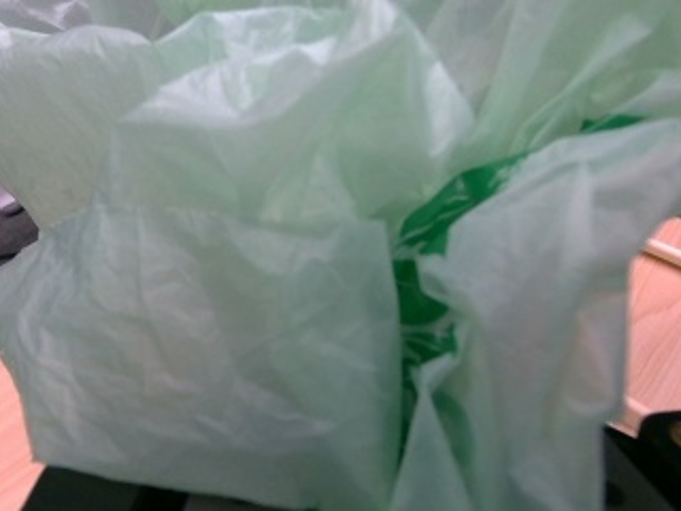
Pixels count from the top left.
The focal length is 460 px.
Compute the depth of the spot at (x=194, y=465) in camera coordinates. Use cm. 5.4
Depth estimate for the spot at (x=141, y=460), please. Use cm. 5.4
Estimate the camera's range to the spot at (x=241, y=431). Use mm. 55
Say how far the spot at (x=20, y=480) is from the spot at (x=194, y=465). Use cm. 31.9
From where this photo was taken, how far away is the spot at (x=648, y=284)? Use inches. 15.1
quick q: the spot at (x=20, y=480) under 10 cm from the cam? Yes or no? no
